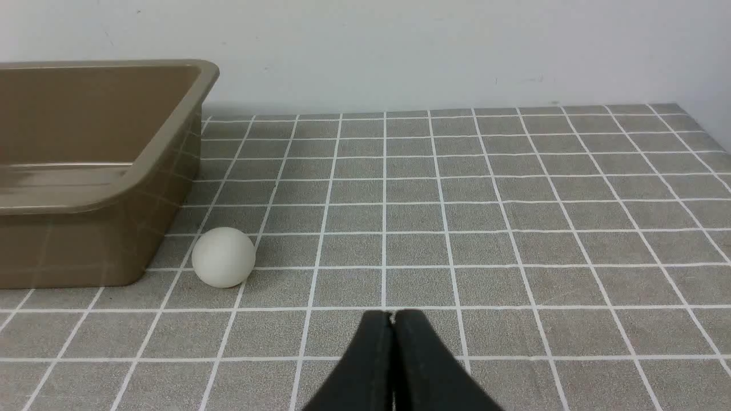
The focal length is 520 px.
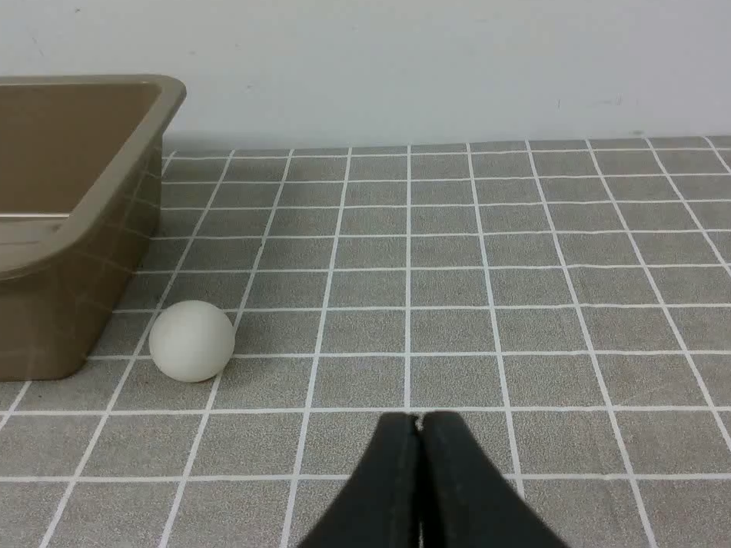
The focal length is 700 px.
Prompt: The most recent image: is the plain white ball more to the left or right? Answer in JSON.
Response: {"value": "left"}

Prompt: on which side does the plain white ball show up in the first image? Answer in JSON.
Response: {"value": "left"}

